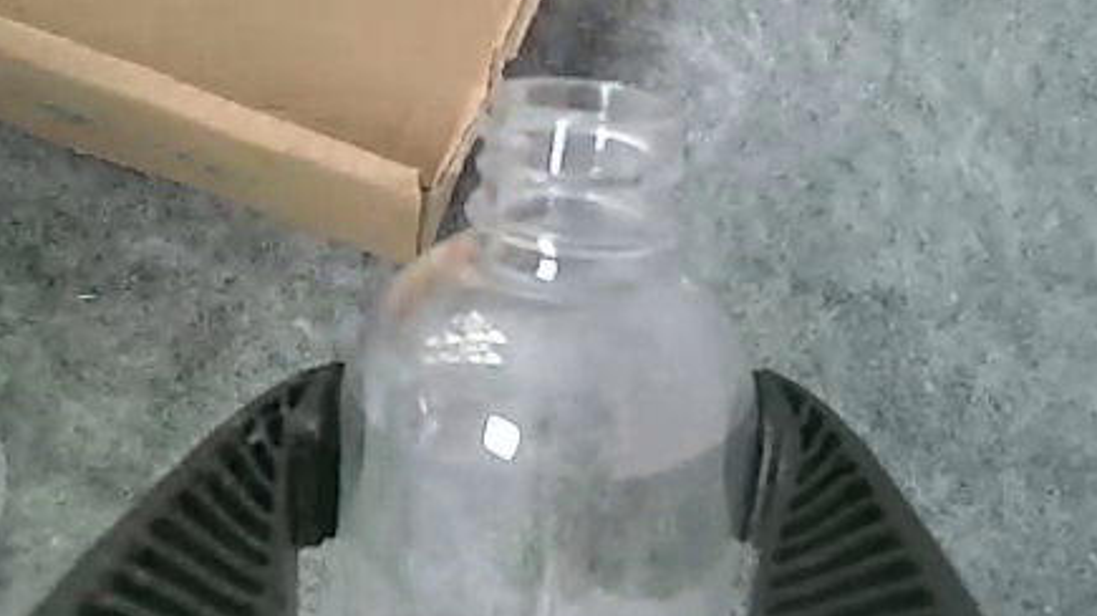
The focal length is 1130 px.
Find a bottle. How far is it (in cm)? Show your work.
Pixel: (548, 387)
Opposite edges: (343, 444), (728, 476)
Span in pixels = sqrt((728 - 343)^2 + (476 - 444)^2) = 386 px
Physical span ≈ 4.1 cm
Distance = focal length * physical span / span in pixels = 1130 * 4.1 / 386 = 12.0 cm
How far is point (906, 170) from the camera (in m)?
0.221
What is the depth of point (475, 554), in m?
0.115
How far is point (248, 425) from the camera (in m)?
0.117
